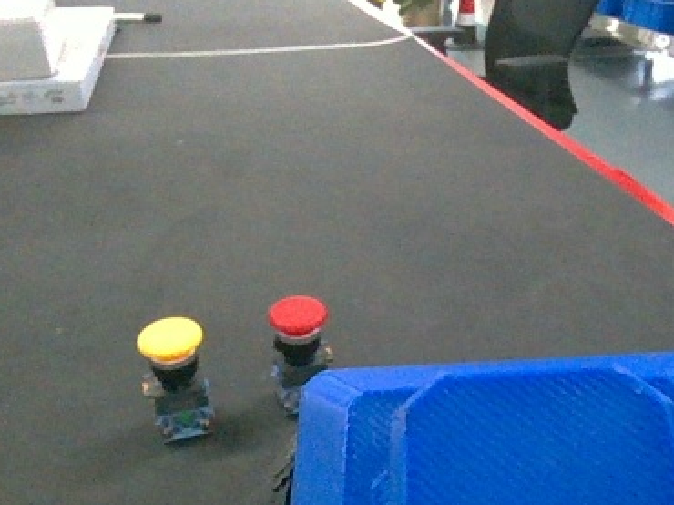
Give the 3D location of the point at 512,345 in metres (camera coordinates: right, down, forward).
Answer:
(0.143, 0.076, 0.585)

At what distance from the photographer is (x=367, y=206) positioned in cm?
83.0

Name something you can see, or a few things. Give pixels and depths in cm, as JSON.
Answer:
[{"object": "yellow-capped button", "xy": [173, 369], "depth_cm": 47.1}]

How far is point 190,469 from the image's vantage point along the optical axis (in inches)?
18.67

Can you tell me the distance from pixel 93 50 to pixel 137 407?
902 millimetres

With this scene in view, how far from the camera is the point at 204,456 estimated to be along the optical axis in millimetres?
483

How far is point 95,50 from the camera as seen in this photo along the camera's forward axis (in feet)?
4.190

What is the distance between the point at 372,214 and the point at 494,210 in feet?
0.451

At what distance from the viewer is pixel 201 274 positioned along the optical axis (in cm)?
70.2

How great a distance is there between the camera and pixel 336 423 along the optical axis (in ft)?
0.237

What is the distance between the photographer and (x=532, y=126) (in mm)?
1056

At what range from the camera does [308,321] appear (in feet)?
1.575

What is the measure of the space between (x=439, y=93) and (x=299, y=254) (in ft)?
1.846

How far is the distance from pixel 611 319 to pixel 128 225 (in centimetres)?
49.5

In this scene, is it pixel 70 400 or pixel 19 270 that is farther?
pixel 19 270

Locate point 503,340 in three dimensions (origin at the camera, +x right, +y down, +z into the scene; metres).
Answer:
(0.137, 0.072, 0.593)

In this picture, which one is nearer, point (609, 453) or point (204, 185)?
point (609, 453)

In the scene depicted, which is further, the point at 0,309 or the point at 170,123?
the point at 170,123
